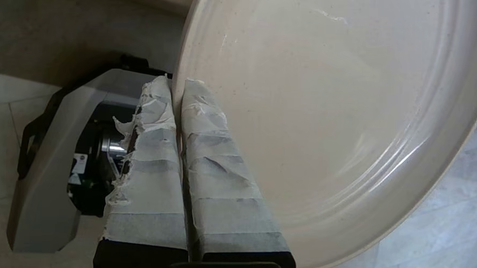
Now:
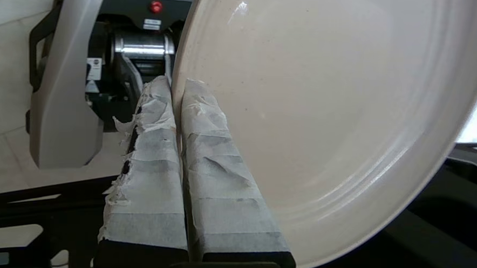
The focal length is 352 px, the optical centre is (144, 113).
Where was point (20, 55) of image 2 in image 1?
[5, 134]
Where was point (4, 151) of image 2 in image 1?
out of view
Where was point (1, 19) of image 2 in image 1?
out of view
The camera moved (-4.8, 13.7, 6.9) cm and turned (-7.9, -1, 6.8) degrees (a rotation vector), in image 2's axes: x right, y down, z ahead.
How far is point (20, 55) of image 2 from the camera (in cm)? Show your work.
Match in image 1: (5, 134)
Lens distortion: small
Corrected for the turn = (5, 134) rotated by (7.9, 1, -6.8) degrees = (13, 101)
Parallax in y = 101 - 55 = 46 px
Pixels from centre = 101 - 113 = -12 px
Depth = (focal length * move down - pixels from centre * move ahead) / parallax = (352 * 13.7 - (-12) * 6.9) / 46 = (4822.4 - (-82.8)) / 46 = 4905.2 / 46 = 106.6 cm
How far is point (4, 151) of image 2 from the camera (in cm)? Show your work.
Match in image 1: out of view, so can't triangulate
Depth by eye ~ 117.4 cm
